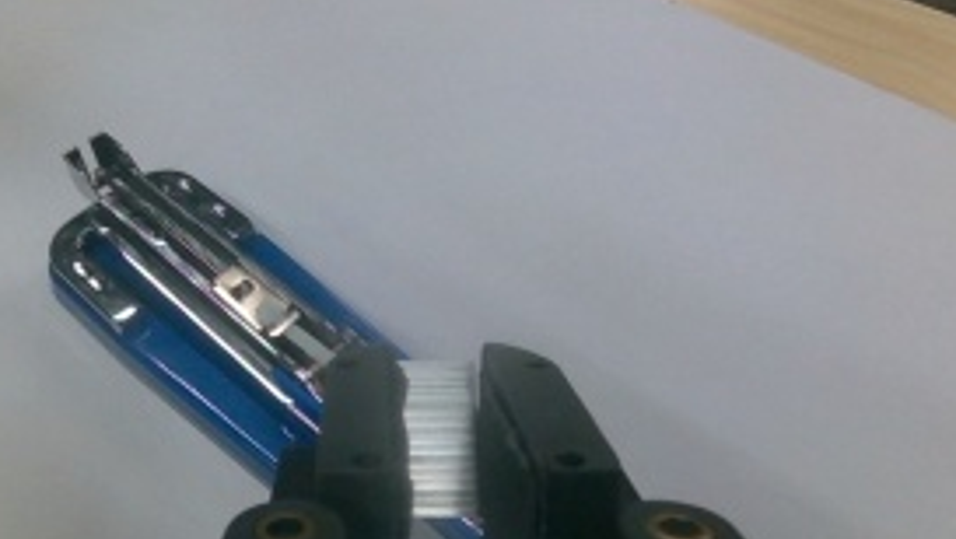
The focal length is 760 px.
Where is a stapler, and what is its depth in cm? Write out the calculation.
Position in the image: (166, 337)
Opposite edges: (126, 365), (251, 223)
Apparent size = sqrt((251 - 126)**2 + (365 - 223)**2) = 189 px
Physical size ~ 5.7 cm
Distance = focal length * physical size / apparent size = 760 * 5.7 / 189 = 22.9 cm
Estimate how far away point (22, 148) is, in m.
0.287
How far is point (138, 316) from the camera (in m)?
0.219
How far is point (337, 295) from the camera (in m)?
0.234
